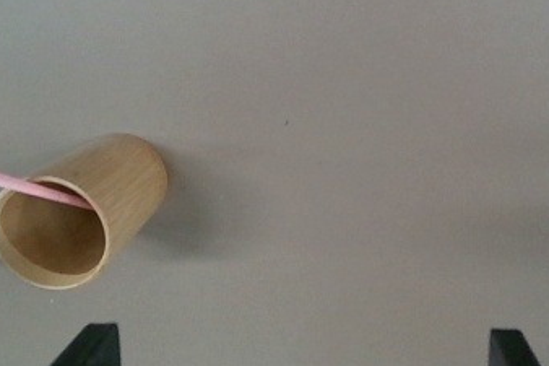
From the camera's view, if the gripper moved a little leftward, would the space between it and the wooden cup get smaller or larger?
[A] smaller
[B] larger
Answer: A
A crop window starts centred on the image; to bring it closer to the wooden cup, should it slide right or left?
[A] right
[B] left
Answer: B
